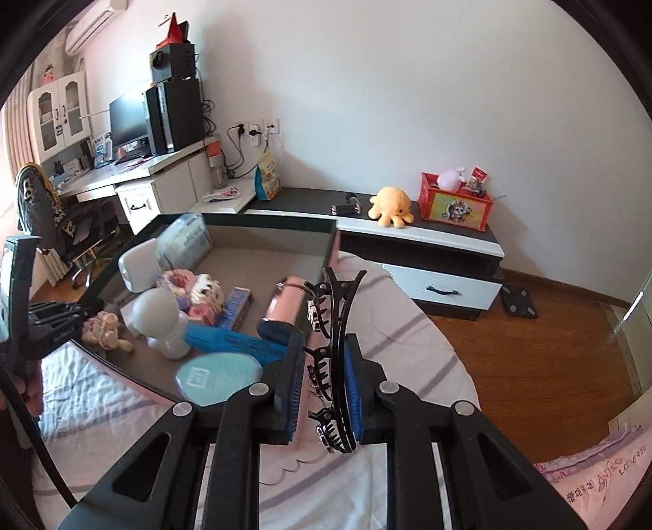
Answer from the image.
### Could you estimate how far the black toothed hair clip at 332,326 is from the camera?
About 121 millimetres.

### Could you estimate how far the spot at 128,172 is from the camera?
About 814 millimetres.

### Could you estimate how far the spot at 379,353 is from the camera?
About 218 millimetres.

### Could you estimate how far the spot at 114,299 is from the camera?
About 233 millimetres.

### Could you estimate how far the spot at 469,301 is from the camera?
About 1048 millimetres.

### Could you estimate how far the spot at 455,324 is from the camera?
About 1101 millimetres.

